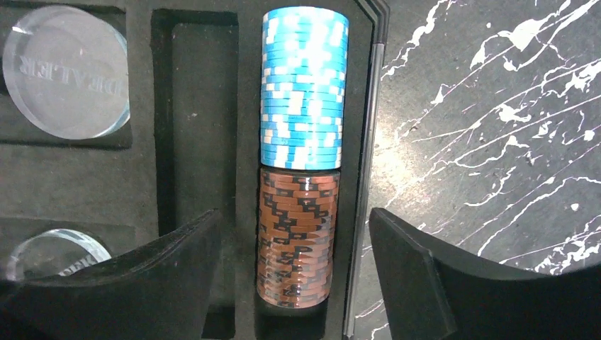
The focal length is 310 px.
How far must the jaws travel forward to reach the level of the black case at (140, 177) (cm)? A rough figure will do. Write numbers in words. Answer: two centimetres
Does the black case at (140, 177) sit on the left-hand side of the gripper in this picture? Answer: yes
